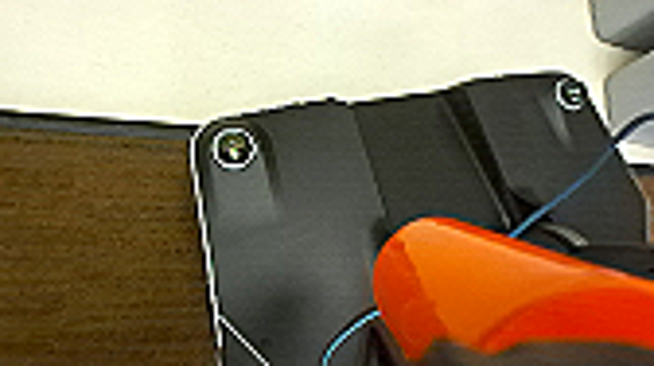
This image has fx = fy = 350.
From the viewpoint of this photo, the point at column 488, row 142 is 52.4 cm away.
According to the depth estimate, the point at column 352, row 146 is 47.7 cm from the camera.
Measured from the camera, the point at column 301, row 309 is 40.0 cm away.
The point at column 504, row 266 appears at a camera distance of 12.3 cm.
